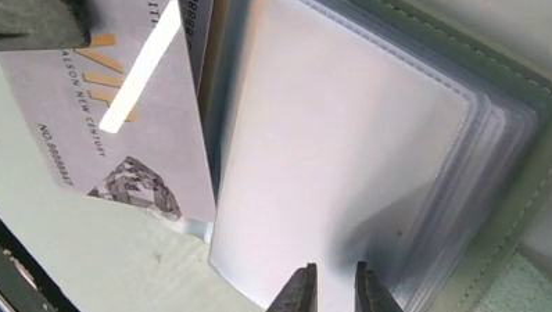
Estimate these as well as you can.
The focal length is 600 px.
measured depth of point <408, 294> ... 14.2 cm
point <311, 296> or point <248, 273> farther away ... Point <248, 273>
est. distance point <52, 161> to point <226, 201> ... 5.8 cm
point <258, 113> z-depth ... 14.6 cm
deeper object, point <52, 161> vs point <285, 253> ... Point <52, 161>
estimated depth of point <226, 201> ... 16.9 cm
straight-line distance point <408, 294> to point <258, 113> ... 5.7 cm
